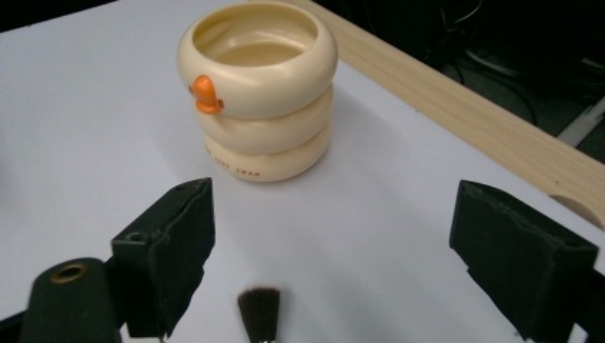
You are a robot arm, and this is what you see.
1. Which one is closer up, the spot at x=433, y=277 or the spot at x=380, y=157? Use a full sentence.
Between the spot at x=433, y=277 and the spot at x=380, y=157, the lens is nearest to the spot at x=433, y=277.
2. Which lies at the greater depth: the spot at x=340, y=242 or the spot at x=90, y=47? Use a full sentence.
Seen from the camera, of the spot at x=340, y=242 and the spot at x=90, y=47 the further one is the spot at x=90, y=47.
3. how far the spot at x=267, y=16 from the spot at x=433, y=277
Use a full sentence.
A string stretched from the spot at x=267, y=16 to the spot at x=433, y=277 would measure 0.209 m.
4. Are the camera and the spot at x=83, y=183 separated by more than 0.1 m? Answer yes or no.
Yes
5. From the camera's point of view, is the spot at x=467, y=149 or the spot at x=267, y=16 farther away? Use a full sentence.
Of the spot at x=267, y=16 and the spot at x=467, y=149, the one with the larger depth is the spot at x=467, y=149.
